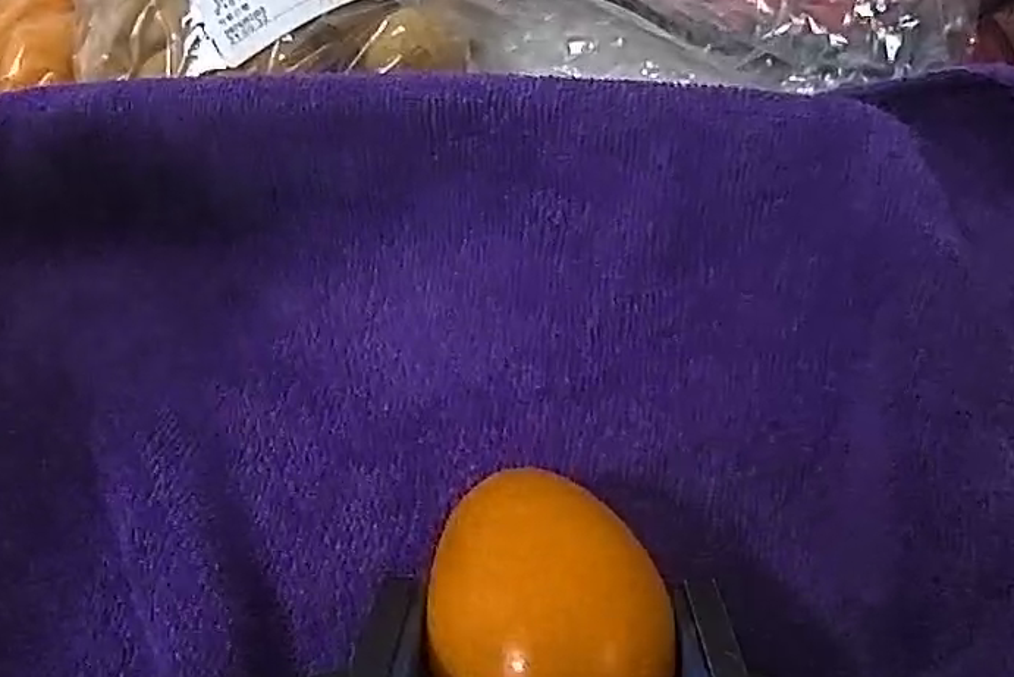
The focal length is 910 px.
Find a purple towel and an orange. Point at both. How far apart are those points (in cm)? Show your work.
Purple towel: pixel (151, 366), depth ≈ 16.1 cm
Orange: pixel (551, 638), depth ≈ 10.2 cm
Offset in the image plane ≈ 8.2 cm
Depth offset = 16.1 - 10.2 = 5.9 cm
Straight-line distance = sqrt(offset in the image plane^2 + depth offset^2) = sqrt(8.2^2 + 5.9^2) = 10.1 cm
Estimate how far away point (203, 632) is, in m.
0.128
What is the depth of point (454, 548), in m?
0.115
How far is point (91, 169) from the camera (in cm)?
17.1
